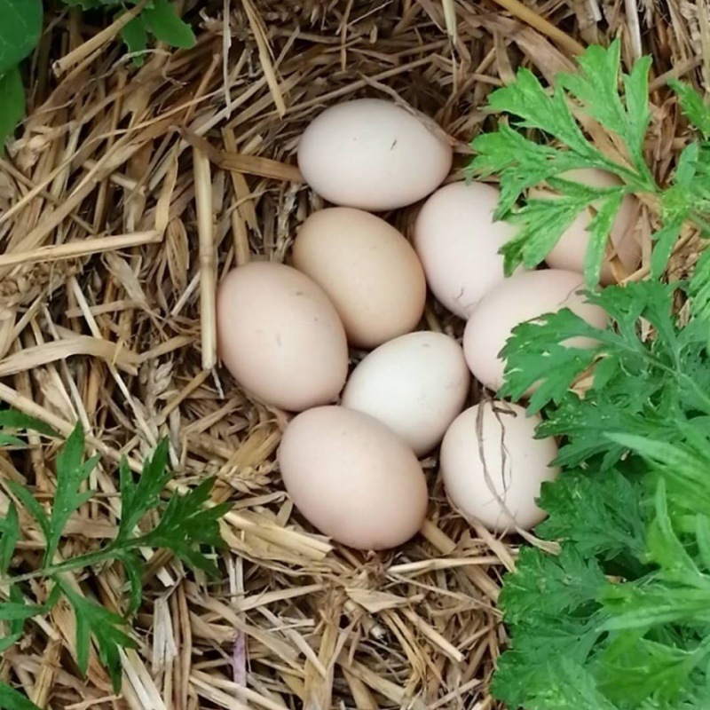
camera range to the white egg at (461, 244) (inches)	21.7
spatial distance the egg at (373, 155) to the serrated green leaf at (67, 488) (inches)	6.6
distance from camera to the clutch of eggs at (383, 316) (inches)	21.8
nearer item, the egg at (373, 155) vs the green leaf at (565, 152)	green leaf
the point at (107, 205) depth value (inches)	21.5
